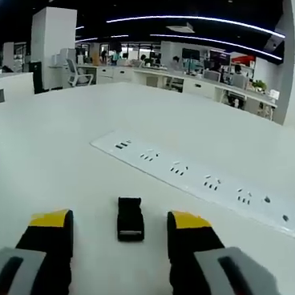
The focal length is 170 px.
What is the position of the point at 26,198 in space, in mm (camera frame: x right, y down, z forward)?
(-109, 49, 121)

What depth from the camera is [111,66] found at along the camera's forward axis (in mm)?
2472

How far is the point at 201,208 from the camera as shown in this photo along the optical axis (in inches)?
5.78

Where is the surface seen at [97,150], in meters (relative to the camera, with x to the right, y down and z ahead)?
(-0.066, 0.004, 0.215)

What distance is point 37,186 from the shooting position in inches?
5.45

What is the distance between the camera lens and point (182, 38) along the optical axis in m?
4.469

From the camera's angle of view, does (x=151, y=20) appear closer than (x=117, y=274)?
No

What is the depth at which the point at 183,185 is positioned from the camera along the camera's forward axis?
0.174 meters

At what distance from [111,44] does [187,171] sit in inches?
213.57

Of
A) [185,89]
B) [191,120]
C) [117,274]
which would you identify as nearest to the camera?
[117,274]

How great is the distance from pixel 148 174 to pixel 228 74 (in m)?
4.083

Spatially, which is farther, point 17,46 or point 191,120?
point 17,46

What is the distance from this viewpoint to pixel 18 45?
352.5 centimetres

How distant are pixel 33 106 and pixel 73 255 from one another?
41.0cm

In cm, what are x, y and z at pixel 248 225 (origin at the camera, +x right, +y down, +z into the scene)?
(10.0, 7.4, 12.7)

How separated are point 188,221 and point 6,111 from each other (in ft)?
1.529

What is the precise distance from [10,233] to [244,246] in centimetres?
18.8

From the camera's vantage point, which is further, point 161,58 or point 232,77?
point 161,58

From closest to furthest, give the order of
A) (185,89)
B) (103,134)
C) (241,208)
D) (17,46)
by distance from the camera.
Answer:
(241,208)
(103,134)
(185,89)
(17,46)

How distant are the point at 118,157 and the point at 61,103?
0.308 m

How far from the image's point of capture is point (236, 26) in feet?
10.856

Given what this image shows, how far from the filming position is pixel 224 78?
11.247 feet

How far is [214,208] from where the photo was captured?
14.7 cm
